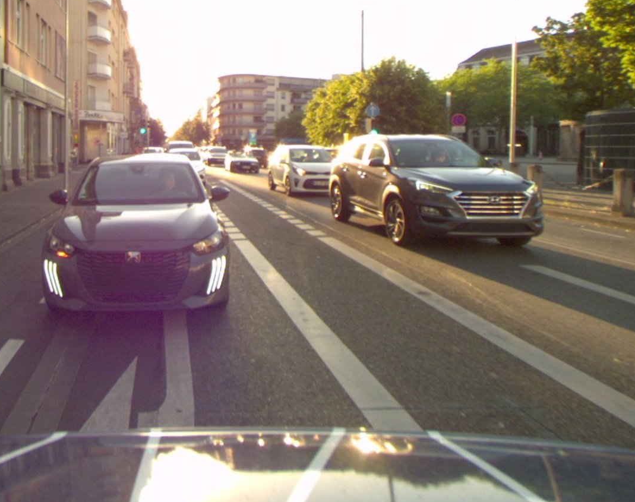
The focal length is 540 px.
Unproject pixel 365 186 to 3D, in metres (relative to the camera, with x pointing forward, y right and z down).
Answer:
(9.75, 0.70, -1.11)

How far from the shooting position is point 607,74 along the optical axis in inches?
924

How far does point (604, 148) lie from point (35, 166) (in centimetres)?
2092

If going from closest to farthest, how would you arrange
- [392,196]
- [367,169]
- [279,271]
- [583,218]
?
[279,271] < [392,196] < [367,169] < [583,218]

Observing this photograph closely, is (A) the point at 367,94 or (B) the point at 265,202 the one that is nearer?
(B) the point at 265,202

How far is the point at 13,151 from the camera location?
16132 millimetres

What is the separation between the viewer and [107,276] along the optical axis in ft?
13.6

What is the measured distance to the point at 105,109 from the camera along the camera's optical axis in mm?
41454

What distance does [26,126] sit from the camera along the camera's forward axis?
18485mm

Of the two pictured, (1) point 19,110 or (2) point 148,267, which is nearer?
(2) point 148,267

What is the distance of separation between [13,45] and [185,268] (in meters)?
15.1

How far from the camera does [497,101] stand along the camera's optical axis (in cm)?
7816

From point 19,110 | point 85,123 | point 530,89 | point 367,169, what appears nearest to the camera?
point 367,169

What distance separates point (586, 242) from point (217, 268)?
8.89m

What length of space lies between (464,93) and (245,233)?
78.9 meters

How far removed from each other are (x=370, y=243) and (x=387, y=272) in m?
1.96

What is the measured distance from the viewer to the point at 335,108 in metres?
40.8

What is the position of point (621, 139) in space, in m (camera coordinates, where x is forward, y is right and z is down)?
(20.64, 9.26, -3.79)

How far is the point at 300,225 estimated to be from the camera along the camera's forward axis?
1155 centimetres

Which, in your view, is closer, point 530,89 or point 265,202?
point 265,202

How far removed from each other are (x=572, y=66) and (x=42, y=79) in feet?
69.8

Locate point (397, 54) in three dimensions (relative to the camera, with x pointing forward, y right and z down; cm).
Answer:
(3573, 477, -1249)

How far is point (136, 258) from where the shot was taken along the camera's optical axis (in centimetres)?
445
